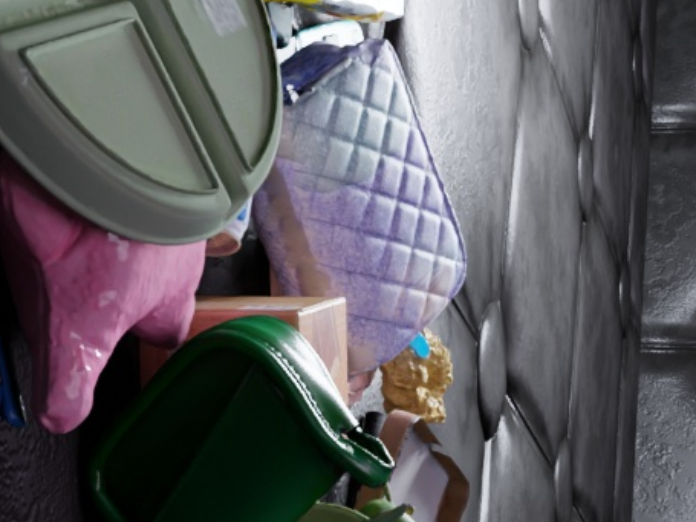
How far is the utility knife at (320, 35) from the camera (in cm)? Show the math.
Edge pixels: (276, 48), (364, 27)
Real size parallel to the image plane ≈ 6.4 cm
Apparent size = √((364 − 276)² + (48 − 27)²) = 90 px
Focal length ≈ 1400 px
Distance = focal length × real size ÷ apparent size = 1400 × 6.4 ÷ 90 = 99.6 cm
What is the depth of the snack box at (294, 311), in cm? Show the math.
Edge pixels: (138, 344), (348, 352)
Real size parallel to the image plane ≈ 11.5 cm
Apparent size = √((348 − 138)² + (352 − 344)²) = 210 px
Distance = focal length × real size ÷ apparent size = 1400 × 11.5 ÷ 210 = 76.7 cm
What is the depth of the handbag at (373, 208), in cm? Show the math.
Edge pixels: (292, 55), (399, 354)
Real size parallel to the image plane ≈ 20.2 cm
Apparent size = √((399 − 292)² + (354 − 55)²) = 318 px
Distance = focal length × real size ÷ apparent size = 1400 × 20.2 ÷ 318 = 88.9 cm
